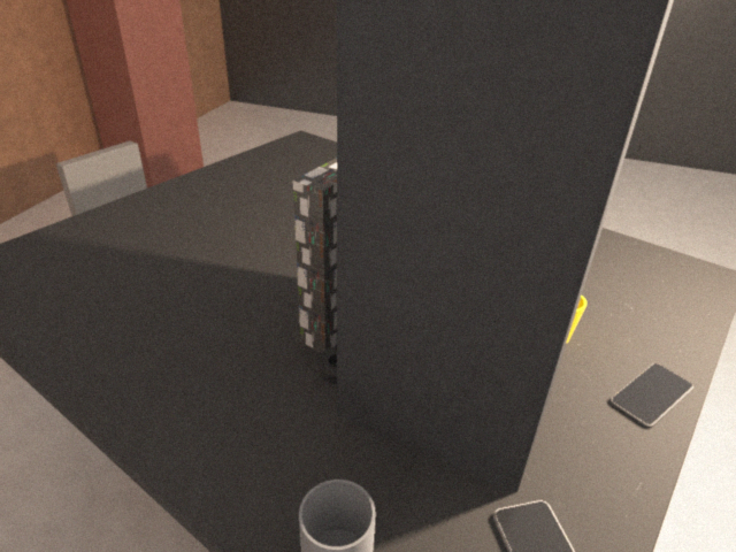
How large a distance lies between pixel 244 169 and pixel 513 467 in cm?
115.8

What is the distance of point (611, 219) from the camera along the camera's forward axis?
269.5 cm

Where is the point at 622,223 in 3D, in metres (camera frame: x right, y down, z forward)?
(1.228, -0.252, 2.660)

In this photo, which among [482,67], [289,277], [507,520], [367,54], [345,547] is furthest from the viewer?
[289,277]

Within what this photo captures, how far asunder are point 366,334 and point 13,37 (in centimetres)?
246.4

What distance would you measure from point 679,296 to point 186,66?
239.4 centimetres

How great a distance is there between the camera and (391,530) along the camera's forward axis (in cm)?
69.3

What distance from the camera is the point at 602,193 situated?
19.36 inches

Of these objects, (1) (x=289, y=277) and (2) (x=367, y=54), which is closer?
(2) (x=367, y=54)

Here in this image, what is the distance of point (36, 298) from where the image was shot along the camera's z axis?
1.058 m

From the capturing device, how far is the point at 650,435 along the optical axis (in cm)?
83.1

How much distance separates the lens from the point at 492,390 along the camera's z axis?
2.193ft

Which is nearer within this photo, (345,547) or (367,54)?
(367,54)

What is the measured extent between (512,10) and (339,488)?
1.710ft

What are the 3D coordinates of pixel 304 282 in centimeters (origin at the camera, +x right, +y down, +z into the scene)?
(-10.3, 1.0, 89.1)

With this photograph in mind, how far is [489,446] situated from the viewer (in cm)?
72.0

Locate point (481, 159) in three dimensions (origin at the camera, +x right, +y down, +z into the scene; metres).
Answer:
(0.109, -0.112, 0.529)

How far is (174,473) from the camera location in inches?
29.57

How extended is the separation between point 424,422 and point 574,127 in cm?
44.4

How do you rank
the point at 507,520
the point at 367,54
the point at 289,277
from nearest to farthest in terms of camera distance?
the point at 367,54
the point at 507,520
the point at 289,277

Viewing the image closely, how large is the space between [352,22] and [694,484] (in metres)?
1.518

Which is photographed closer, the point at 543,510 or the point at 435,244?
the point at 435,244

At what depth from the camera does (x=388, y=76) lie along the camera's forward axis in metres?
0.531
